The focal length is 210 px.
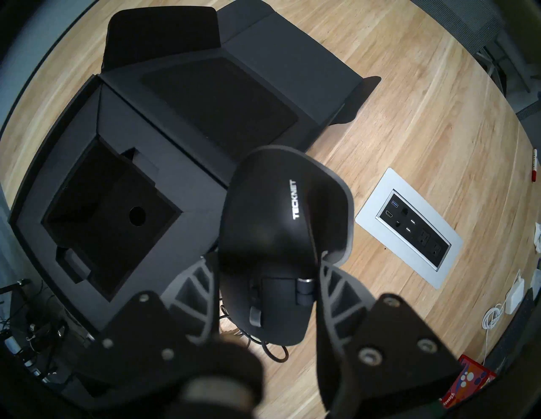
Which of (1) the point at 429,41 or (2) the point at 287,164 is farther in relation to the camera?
(1) the point at 429,41

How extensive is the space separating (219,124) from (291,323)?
19.5 centimetres

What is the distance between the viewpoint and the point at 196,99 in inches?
8.59

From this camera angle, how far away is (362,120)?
35.4cm

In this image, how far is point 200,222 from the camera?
179 mm

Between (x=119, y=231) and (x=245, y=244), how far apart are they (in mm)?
233

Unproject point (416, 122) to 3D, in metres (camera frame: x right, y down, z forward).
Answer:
(0.291, -0.159, 0.363)

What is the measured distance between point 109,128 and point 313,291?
22.9cm

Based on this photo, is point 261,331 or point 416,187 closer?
point 261,331

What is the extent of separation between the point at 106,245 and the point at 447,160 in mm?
605

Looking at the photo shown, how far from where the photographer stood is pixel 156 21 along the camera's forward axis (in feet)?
0.61

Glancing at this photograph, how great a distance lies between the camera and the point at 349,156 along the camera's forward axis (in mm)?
350

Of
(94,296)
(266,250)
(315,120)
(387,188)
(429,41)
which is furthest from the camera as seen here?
(429,41)

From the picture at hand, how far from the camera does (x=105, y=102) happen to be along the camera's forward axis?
18.1 cm

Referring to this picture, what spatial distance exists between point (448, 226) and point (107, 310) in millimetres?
561

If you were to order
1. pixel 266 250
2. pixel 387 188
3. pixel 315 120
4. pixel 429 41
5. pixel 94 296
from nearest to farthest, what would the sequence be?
pixel 266 250
pixel 94 296
pixel 315 120
pixel 387 188
pixel 429 41

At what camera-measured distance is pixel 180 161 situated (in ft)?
0.61

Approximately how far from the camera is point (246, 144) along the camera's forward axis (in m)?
0.22

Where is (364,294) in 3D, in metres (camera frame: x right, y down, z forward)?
(0.040, 0.038, 0.080)

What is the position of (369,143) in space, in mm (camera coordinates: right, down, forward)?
(182, -107, 353)

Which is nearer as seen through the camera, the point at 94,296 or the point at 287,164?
the point at 287,164

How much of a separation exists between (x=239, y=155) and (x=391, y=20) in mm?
509

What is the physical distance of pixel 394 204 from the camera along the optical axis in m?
0.35
